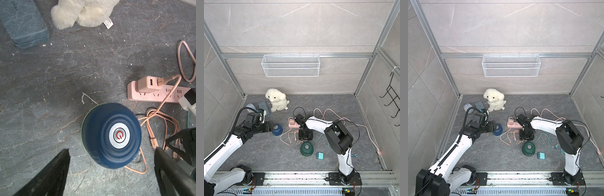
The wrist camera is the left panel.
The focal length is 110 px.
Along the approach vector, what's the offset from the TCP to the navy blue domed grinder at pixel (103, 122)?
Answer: around 4.5 cm
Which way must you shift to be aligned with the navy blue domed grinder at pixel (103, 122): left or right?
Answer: left
